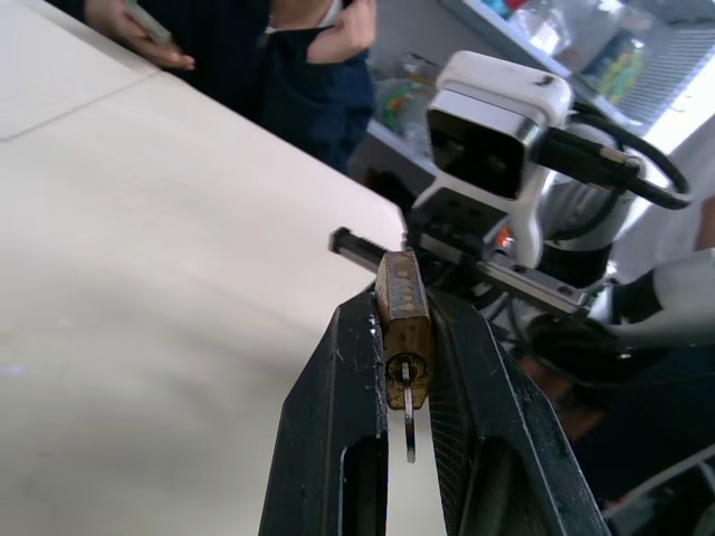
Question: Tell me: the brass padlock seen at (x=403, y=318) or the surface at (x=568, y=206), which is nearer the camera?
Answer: the brass padlock seen at (x=403, y=318)

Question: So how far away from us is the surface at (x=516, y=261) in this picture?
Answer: approximately 20.0cm

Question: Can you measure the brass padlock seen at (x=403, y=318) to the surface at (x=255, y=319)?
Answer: approximately 22.1cm

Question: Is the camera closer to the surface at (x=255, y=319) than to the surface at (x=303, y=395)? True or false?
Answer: false

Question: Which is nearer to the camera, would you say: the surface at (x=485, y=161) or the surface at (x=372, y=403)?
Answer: the surface at (x=372, y=403)

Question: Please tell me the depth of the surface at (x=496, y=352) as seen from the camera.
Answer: approximately 7.1cm

